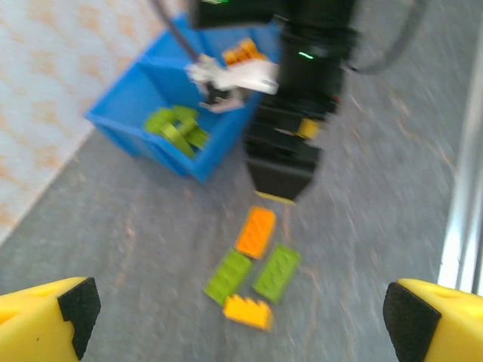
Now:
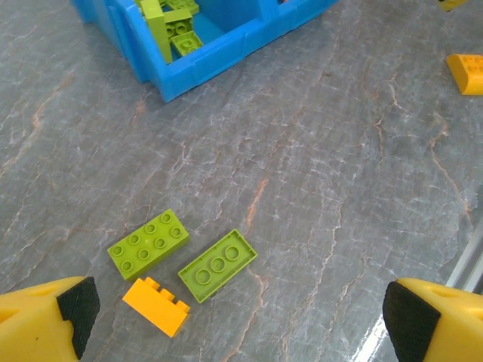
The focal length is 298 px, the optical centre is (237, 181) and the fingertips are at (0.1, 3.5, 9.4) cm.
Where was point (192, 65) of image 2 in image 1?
[208, 152]
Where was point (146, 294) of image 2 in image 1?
[237, 305]
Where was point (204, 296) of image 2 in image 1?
[276, 296]
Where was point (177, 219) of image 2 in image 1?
[239, 254]
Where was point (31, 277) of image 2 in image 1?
[165, 328]
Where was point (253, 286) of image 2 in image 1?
[307, 277]
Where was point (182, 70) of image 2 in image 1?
[203, 157]
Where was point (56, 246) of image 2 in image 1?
[173, 304]
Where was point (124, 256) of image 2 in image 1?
[214, 289]
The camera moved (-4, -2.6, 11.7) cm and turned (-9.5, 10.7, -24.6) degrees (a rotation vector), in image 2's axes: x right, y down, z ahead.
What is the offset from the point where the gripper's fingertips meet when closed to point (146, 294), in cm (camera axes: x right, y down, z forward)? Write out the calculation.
Match in image 1: (237, 305)
Lens distortion: small
Without the rotation = (237, 305) rotated by (9.5, -10.7, 24.6) degrees = (143, 232)
Disparity in y = 232 − 294 = -62 px
Pixels from centre = 232 − 181 = 51 px
Depth = (focal length × move down − pixels from centre × move ahead) / disparity = (298 × (-2.6) − 51 × 11.7) / (-62) = (-774.8 − 596.7) / (-62) = -1371.5 / (-62) = 22.1 cm
Right of the camera = (x − centre x) × depth / focal length = (146 − 237) × 22.1 / 298 = -6.7 cm
Down from the camera = (y − centre y) × depth / focal length = (294 − 181) × 22.1 / 298 = 8.4 cm
Offset = (right, down, depth) − fingertips = (-6.7, 8.4, 22.1) − (0.1, 3.5, 9.4) = (-6.8, 4.9, 12.7) cm
Would the fingertips close on that exact spot? no
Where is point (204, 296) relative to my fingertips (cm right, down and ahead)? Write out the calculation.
Match in image 1: (276, 296)
Lens distortion: small
Without the rotation = (276, 296) rotated by (9.5, -10.7, 24.6) degrees = (182, 238)
Disparity in y = 238 − 296 = -58 px
Pixels from centre = 238 − 181 = 57 px
Depth = (focal length × move down − pixels from centre × move ahead) / disparity = (298 × (-2.6) − 57 × 11.7) / (-58) = (-774.8 − 666.9) / (-58) = -1441.7 / (-58) = 24.9 cm
Right of the camera = (x − centre x) × depth / focal length = (204 − 237) × 24.9 / 298 = -2.8 cm
Down from the camera = (y − centre y) × depth / focal length = (296 − 181) × 24.9 / 298 = 9.6 cm
Offset = (right, down, depth) − fingertips = (-2.8, 9.6, 24.9) − (0.1, 3.5, 9.4) = (-2.9, 6.1, 15.5) cm
Would the fingertips close on that exact spot? no
